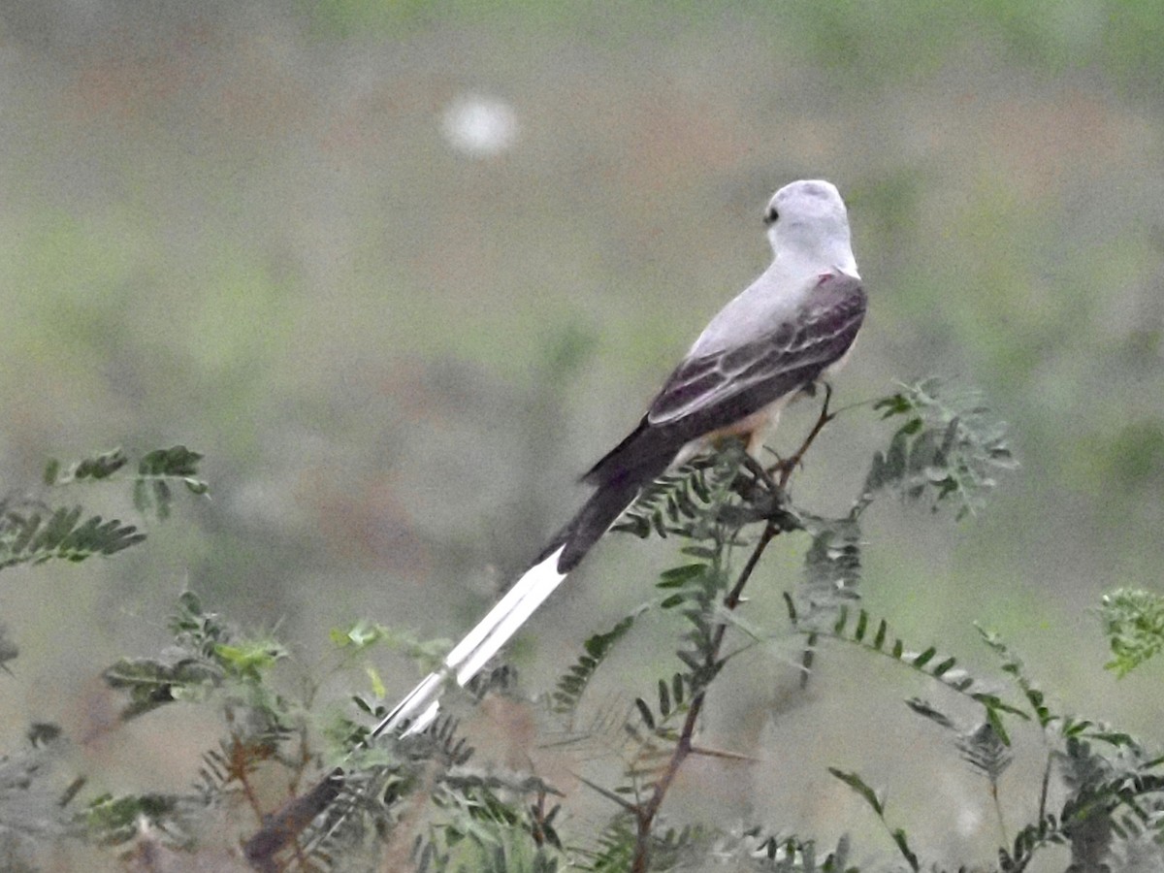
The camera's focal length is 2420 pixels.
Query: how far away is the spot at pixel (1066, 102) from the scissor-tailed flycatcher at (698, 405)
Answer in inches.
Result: About 15.7 inches apart.
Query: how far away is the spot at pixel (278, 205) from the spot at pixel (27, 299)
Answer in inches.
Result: About 4.7 inches apart.
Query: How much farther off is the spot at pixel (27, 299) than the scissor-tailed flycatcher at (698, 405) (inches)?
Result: 11.3 inches more distance.
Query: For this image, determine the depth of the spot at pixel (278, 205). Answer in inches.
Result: I'd say 42.9 inches.
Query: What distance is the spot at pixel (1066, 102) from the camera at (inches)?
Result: Around 43.6 inches.
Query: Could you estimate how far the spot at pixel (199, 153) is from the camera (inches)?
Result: It's 43.3 inches away.
